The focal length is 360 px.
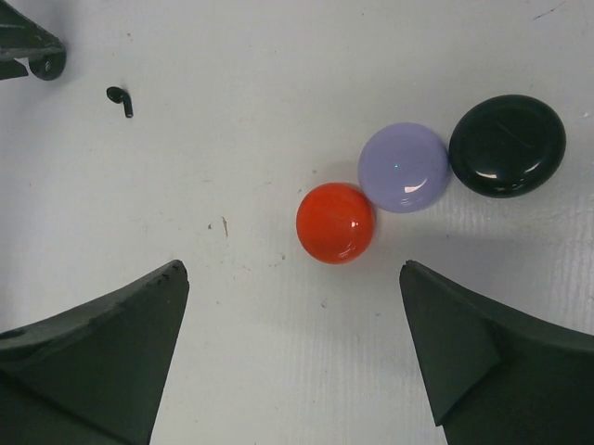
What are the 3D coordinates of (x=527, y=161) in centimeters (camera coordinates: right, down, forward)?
(10.3, -2.9, 16.1)

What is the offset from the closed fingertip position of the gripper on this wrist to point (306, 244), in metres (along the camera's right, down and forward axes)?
(0.007, -0.006, 0.072)

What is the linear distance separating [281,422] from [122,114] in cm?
30.5

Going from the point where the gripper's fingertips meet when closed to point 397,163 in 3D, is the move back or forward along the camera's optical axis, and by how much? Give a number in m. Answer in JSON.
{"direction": "forward", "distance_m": 0.039}

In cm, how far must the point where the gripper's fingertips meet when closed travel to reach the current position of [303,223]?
7.3

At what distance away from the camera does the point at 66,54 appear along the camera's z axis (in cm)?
39.2

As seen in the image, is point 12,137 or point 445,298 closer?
point 445,298

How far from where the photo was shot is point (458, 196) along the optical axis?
0.194m

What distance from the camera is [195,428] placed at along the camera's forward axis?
295 millimetres

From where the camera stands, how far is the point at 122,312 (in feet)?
0.302

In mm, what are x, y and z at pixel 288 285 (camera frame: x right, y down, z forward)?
(-7, 41, 249)

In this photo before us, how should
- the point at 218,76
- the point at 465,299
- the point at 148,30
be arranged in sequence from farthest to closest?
the point at 148,30 > the point at 218,76 > the point at 465,299

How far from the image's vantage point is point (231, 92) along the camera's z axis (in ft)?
0.898

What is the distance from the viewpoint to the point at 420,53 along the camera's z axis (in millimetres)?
203

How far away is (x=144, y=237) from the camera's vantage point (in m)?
0.327

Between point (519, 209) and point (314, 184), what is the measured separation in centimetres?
11.8

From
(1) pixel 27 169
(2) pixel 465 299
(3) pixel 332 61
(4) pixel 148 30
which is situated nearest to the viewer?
(2) pixel 465 299

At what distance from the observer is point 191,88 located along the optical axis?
0.295m

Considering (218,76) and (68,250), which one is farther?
(68,250)

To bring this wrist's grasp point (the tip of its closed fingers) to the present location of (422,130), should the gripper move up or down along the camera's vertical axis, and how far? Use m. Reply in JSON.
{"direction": "up", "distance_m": 0.067}

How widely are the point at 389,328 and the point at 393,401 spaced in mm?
43

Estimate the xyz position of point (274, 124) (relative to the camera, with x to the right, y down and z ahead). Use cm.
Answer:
(-1.7, -7.1, 25.4)

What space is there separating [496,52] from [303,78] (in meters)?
0.114

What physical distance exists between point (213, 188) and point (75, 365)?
21.9 centimetres

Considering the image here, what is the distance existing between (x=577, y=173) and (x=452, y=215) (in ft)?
0.191

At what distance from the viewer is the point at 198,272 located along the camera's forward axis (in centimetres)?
29.3
